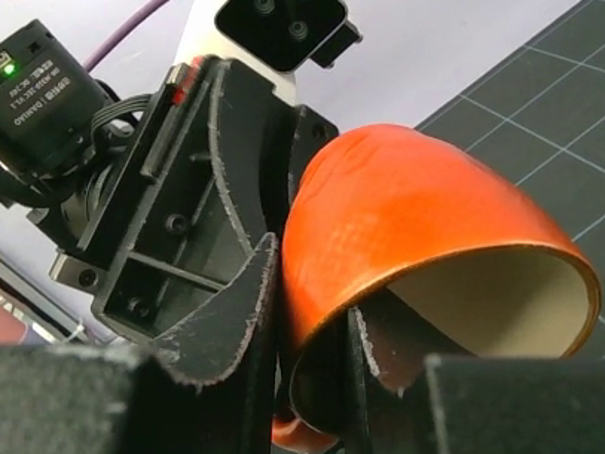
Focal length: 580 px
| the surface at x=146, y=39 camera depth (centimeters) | 67.8 |
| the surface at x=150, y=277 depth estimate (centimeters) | 19.3 |
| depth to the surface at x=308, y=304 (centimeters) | 10.8 |
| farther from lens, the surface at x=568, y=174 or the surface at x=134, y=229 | surface at x=568, y=174 |
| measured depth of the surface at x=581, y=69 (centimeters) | 64.2 |
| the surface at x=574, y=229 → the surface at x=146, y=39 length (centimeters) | 51.0 |
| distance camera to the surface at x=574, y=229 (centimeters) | 49.5 |
